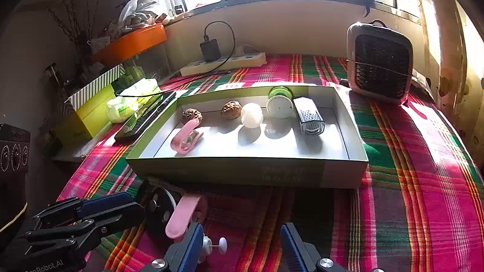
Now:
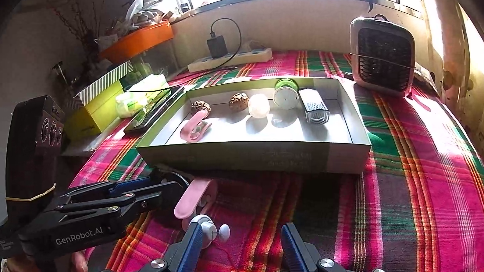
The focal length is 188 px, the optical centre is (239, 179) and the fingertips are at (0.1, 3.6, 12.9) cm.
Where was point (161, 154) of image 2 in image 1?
[151, 166]
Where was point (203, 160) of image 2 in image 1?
[195, 173]
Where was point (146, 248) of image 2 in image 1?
[138, 264]
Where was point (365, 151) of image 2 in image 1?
[362, 167]
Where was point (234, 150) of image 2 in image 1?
[225, 165]
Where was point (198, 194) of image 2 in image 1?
[189, 211]
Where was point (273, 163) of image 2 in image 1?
[266, 177]
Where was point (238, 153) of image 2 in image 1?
[230, 168]
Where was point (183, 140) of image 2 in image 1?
[174, 151]
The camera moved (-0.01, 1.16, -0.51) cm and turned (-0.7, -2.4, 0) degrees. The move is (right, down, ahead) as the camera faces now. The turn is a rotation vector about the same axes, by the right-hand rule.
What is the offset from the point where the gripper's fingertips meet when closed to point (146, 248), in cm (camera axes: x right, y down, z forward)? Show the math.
In image 1: (138, 264)
Lens distortion: too large to triangulate
Estimated depth ≈ 15.0 cm
Right of the camera ≈ -8.6 cm
Down from the camera ≈ 6.4 cm
Offset = (right, down, depth) − fingertips = (-8.6, 6.4, 15.0) − (0.1, 3.6, 12.9) = (-8.7, 2.8, 2.1) cm
Between the fingers? no
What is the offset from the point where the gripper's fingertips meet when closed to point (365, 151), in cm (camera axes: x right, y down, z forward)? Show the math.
In image 1: (362, 167)
Lens distortion: too large to triangulate
Estimated depth ≈ 12.6 cm
Right of the camera ≈ 10.2 cm
Down from the camera ≈ -2.3 cm
Offset = (right, down, depth) − fingertips = (10.2, -2.3, 12.6) − (0.1, 3.6, 12.9) = (10.1, -5.9, -0.3) cm
Between the fingers? no
